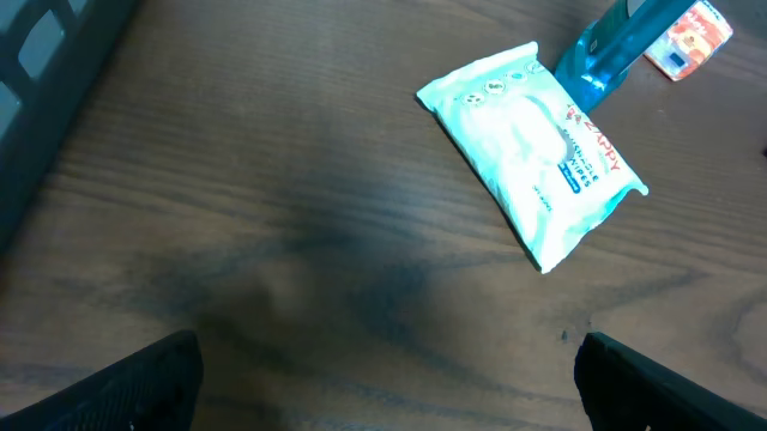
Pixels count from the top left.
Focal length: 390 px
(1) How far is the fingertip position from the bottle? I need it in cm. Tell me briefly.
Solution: Looks like 24.0 cm.
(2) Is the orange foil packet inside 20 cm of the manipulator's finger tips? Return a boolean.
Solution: False
